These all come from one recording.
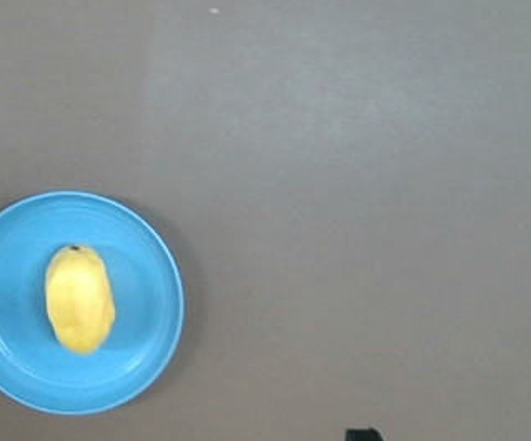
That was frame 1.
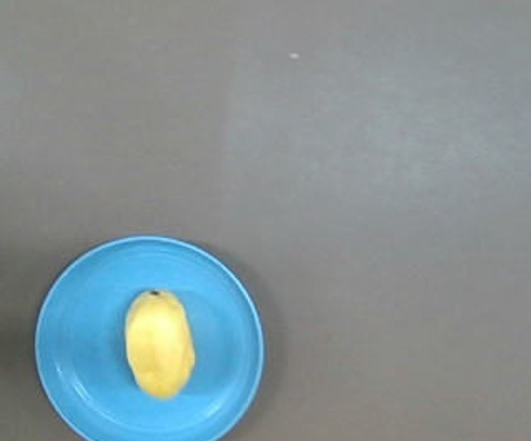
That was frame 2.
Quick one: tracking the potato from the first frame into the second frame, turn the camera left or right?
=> Right
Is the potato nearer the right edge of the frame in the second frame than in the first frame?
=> Yes
